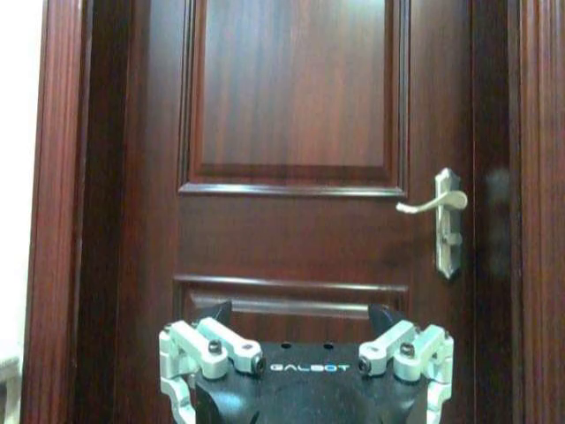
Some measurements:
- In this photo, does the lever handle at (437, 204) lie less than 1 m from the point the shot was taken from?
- Yes.
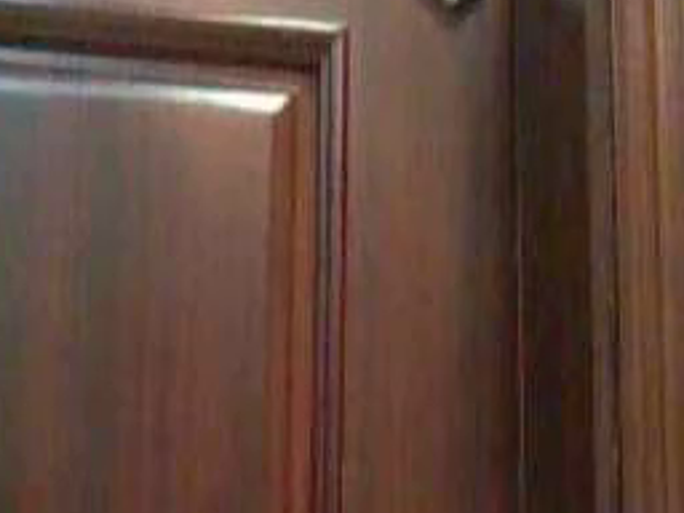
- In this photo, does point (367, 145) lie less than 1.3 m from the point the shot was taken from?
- Yes.
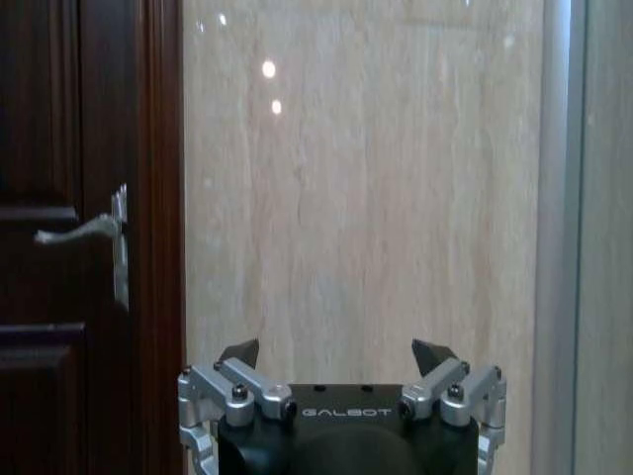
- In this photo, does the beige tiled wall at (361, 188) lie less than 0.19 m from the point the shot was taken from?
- No.
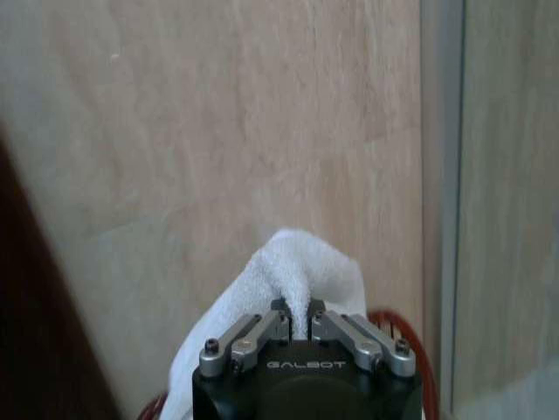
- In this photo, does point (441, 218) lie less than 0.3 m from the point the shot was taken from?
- No.
